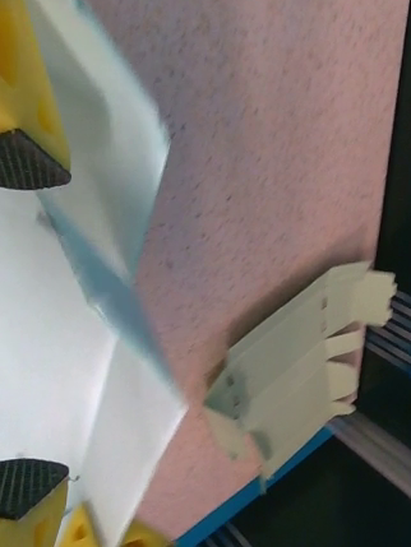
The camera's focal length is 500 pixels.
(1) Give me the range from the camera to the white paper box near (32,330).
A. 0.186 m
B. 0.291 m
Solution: A
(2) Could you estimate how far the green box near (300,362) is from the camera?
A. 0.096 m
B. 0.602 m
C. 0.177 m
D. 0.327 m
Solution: B
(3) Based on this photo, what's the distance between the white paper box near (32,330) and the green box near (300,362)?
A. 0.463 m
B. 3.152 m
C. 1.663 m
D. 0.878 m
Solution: A
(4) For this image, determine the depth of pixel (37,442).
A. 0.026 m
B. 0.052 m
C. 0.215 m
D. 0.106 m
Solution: C
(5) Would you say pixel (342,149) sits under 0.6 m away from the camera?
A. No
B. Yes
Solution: B
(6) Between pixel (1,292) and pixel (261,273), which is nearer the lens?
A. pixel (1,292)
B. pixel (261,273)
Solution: A
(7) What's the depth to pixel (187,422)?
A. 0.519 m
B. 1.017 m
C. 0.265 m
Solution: A
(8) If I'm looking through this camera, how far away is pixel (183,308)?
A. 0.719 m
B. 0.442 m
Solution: B
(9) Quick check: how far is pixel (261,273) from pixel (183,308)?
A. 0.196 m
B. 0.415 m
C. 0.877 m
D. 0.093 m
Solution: D
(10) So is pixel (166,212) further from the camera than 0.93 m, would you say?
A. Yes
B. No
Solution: B
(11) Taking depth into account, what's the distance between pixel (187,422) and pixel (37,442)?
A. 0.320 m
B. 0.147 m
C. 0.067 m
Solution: A
